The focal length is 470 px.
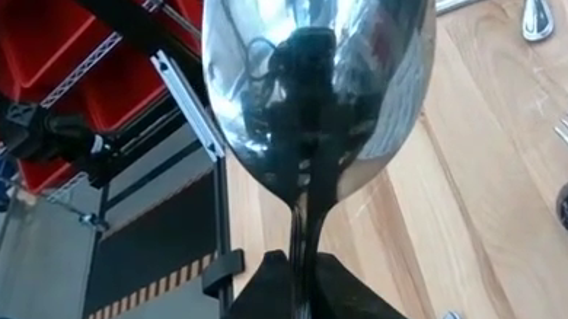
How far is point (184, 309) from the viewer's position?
1704 millimetres

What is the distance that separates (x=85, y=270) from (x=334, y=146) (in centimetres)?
254.0

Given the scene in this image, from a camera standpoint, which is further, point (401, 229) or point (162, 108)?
point (162, 108)

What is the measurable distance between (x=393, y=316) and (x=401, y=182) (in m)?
0.335

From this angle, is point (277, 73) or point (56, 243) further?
point (56, 243)

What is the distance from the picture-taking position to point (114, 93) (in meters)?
1.857

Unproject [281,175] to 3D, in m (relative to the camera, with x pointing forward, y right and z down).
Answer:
(0.087, -0.001, 0.003)

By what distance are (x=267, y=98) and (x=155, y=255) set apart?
2040 mm

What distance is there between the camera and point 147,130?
2.319 ft

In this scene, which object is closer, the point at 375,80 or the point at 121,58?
the point at 375,80

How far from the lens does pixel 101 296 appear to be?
211.1 cm

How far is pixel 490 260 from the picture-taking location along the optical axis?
323 millimetres

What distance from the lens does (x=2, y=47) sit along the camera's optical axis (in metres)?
1.639

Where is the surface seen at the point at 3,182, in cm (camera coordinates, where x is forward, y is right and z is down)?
(326.8, -202.6, 16.6)

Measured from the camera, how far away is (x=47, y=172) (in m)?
2.010

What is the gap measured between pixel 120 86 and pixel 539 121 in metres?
1.760

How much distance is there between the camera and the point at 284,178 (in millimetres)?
87

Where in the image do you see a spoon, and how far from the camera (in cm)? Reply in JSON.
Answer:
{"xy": [313, 56], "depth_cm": 7.9}
